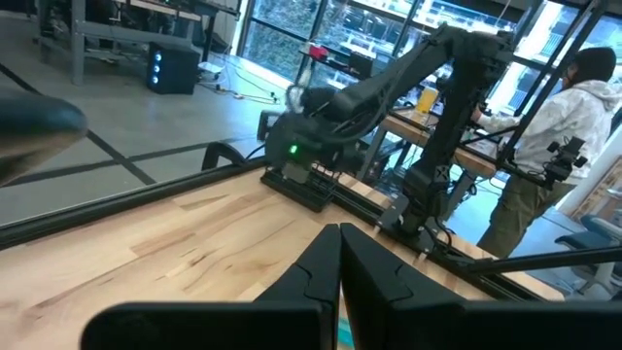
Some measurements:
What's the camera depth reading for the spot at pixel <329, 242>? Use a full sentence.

In this image, the depth of the spot at pixel <329, 242> is roughly 0.09m.

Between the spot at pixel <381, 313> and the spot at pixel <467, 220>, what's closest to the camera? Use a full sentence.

Comparing the spot at pixel <381, 313> with the spot at pixel <467, 220>, the nearer to the camera is the spot at pixel <381, 313>.

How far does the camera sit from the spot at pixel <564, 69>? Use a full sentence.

The z-distance from the camera to the spot at pixel <564, 69> is 1.47m.

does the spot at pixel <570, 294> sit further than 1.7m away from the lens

yep

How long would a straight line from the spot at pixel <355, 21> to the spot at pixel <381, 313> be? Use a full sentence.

The spot at pixel <355, 21> and the spot at pixel <381, 313> are 5.31m apart.

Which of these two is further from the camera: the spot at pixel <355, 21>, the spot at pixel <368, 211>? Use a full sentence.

In this photo, of the spot at pixel <355, 21> and the spot at pixel <368, 211>, the more distant one is the spot at pixel <355, 21>.

